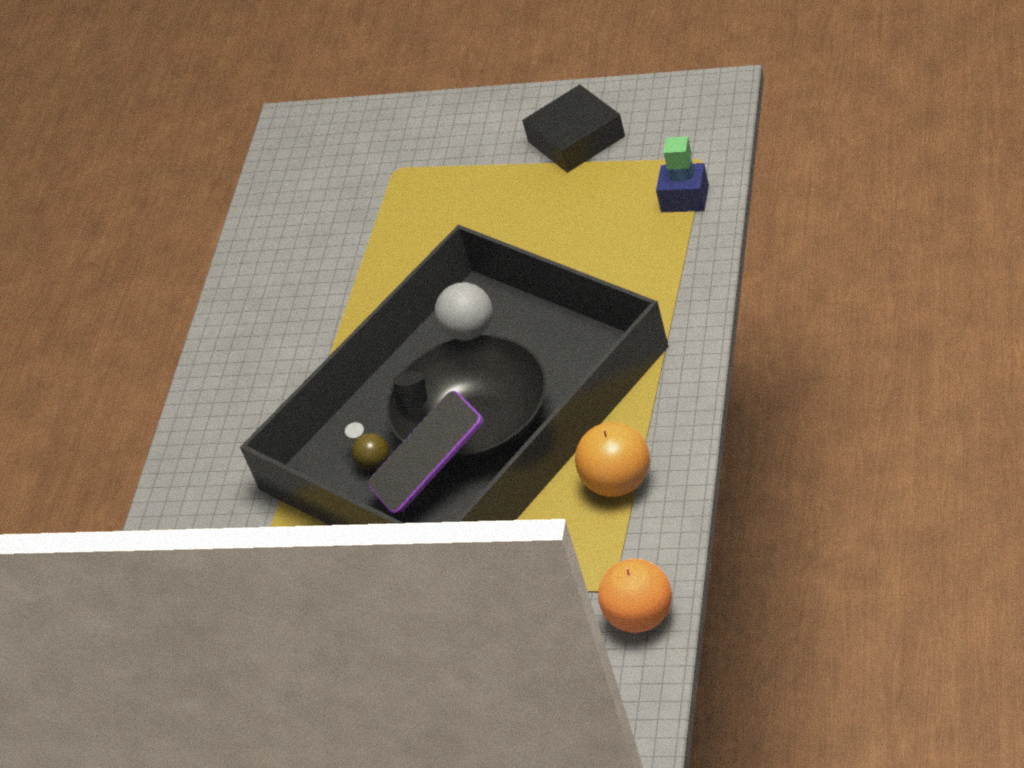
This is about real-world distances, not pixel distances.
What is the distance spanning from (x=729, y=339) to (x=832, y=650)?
0.72m

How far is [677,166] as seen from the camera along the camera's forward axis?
2.75 meters

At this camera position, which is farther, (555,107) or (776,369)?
(776,369)

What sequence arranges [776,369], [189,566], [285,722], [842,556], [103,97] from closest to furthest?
[189,566]
[285,722]
[842,556]
[776,369]
[103,97]

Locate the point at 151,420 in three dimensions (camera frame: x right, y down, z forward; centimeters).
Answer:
(-60.0, 6.1, 378.7)

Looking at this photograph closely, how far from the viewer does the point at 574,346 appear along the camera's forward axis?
2660 millimetres

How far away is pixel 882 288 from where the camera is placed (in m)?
3.62

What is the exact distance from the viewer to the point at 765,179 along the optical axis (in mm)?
3861

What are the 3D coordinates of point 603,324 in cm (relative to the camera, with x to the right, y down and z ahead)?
(10.8, -7.0, 267.4)

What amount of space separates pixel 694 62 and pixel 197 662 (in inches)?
94.25

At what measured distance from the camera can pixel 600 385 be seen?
2.54m

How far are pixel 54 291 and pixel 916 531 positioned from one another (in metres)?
1.65

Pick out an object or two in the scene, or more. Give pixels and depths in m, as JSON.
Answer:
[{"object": "ball", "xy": [463, 311], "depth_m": 2.589}]

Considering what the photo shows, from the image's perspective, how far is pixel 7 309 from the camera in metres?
4.07

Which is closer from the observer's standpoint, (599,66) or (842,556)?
(842,556)

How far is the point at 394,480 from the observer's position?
2.52 metres

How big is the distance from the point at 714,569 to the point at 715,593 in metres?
0.04

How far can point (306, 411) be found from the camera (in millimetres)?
2628
